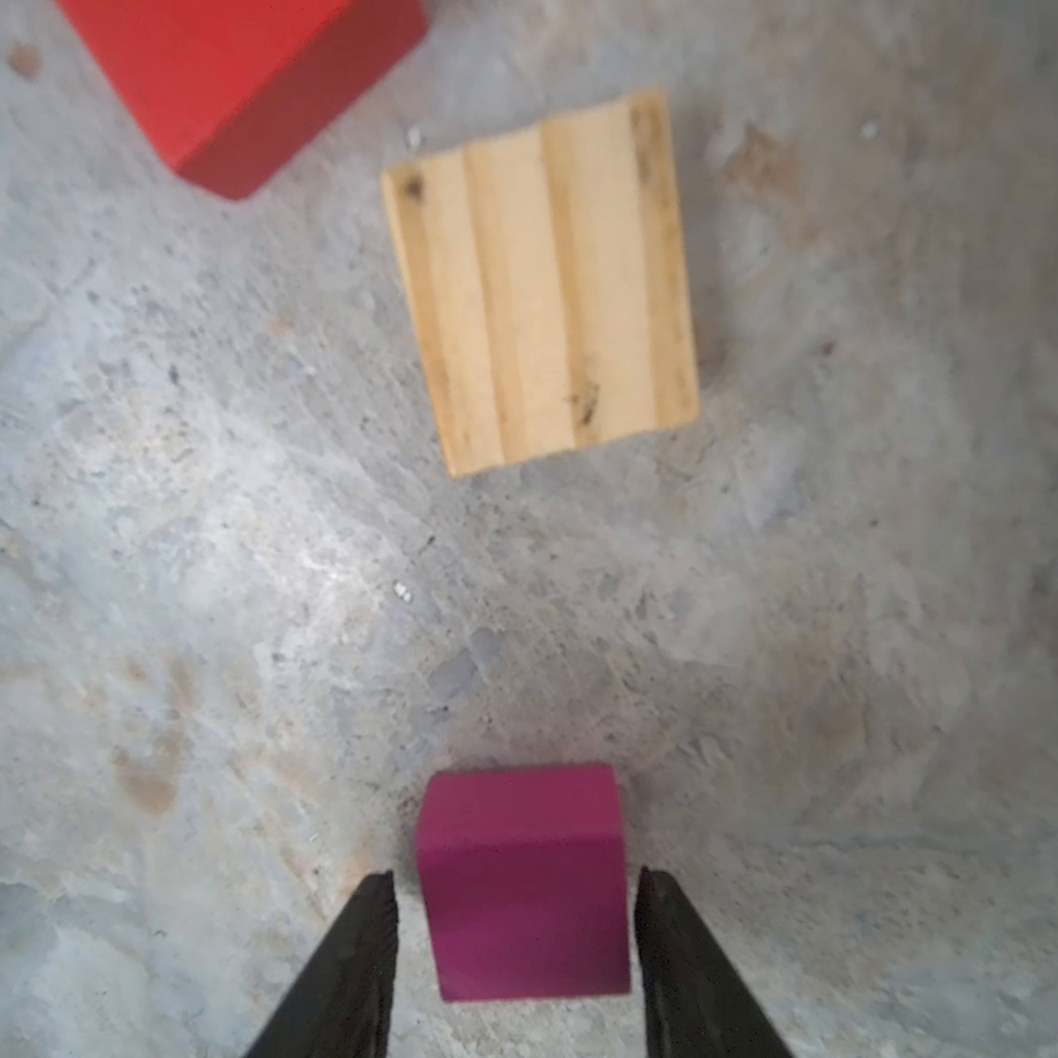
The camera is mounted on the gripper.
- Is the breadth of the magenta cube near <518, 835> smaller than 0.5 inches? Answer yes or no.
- No.
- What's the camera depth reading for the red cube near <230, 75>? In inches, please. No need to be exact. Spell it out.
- Two inches.
